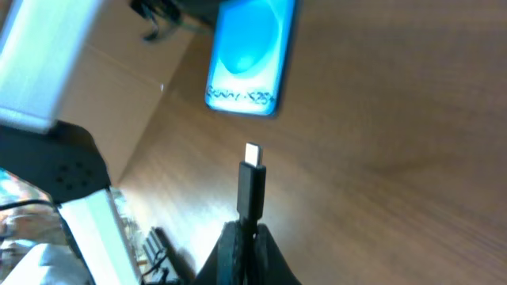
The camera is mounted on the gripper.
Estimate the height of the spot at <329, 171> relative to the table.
0.0 cm
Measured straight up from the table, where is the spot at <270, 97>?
26.3 cm
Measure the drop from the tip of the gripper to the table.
30.4 cm
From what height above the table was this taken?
38.2 cm
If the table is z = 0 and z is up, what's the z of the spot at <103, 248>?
22.1 cm
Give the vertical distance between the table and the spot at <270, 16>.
27.4 cm
